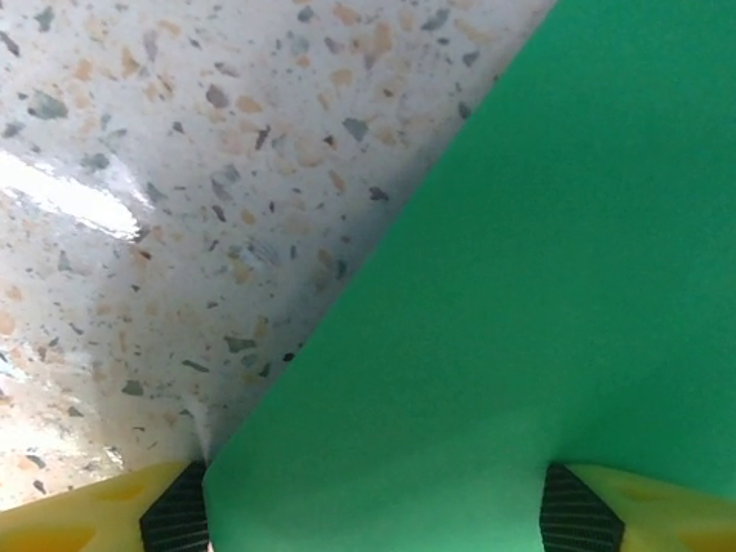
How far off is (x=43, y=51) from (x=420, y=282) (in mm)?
52

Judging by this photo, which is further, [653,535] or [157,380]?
[157,380]

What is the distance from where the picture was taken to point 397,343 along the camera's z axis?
0.261ft

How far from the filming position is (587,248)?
7.3 cm

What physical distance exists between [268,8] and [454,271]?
1.48 inches

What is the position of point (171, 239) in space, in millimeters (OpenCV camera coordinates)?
(-25, -5, 77)

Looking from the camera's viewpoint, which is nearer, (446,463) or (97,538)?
(97,538)

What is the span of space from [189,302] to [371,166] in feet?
0.100

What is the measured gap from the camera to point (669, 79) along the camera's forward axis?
6.5cm

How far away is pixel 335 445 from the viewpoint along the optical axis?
0.283 ft

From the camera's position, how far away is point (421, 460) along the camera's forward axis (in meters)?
0.087

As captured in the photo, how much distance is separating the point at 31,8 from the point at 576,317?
0.074m

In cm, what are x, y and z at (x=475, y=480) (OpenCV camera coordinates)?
(1.6, 3.0, 8.8)

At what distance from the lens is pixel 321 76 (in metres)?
0.068

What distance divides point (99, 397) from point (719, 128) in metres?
0.088

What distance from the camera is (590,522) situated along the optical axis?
0.076 m

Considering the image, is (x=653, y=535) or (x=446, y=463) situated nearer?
(x=653, y=535)

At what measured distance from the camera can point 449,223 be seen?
7.3cm

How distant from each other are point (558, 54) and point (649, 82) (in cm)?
1.1

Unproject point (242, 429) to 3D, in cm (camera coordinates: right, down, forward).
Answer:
(-1.8, 2.2, 8.7)

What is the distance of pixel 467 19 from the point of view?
6.6cm
